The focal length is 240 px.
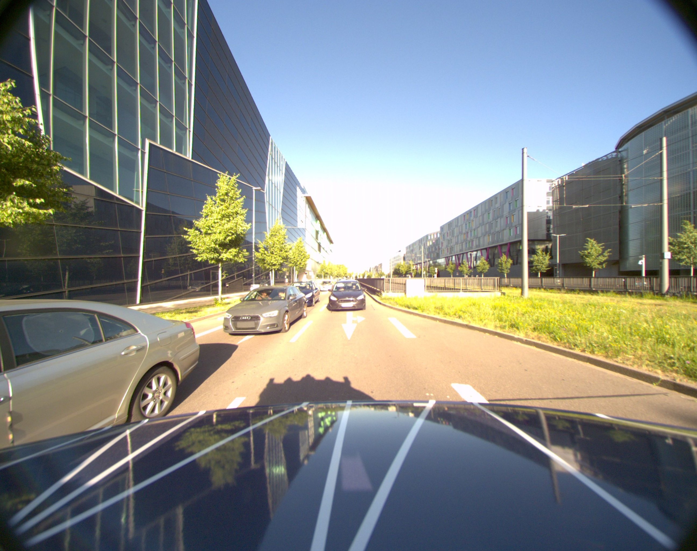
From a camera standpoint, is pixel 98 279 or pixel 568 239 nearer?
pixel 98 279

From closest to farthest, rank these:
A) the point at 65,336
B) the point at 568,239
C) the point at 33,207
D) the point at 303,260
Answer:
the point at 65,336, the point at 33,207, the point at 303,260, the point at 568,239

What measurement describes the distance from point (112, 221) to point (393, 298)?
50.1ft

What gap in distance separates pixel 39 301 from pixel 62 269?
58.1 inches

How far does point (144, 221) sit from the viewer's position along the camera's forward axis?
14.1 metres

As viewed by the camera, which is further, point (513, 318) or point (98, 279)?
point (98, 279)

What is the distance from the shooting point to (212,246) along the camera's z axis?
1250 cm

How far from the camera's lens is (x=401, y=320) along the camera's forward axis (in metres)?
9.61

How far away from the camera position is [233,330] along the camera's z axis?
251 inches

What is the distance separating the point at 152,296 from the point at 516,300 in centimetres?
2143

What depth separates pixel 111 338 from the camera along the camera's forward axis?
2472 millimetres

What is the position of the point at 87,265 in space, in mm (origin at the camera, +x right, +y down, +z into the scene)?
(-11766, -575, 10993)

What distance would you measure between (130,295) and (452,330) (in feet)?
52.2

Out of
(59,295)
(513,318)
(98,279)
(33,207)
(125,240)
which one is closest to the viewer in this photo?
(33,207)

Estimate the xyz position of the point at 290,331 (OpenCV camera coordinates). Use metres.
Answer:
(-1.96, 1.77, 8.13)

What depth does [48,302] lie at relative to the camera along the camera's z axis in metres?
9.59

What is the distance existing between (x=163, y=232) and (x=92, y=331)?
53.6 ft

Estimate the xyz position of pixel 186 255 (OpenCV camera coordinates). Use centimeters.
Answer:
(-1167, -160, 1747)

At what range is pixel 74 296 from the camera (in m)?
10.5

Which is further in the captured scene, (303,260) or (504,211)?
(504,211)

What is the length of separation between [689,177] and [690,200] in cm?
289

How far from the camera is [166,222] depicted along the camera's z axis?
15.7 m

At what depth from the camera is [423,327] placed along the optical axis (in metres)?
8.11
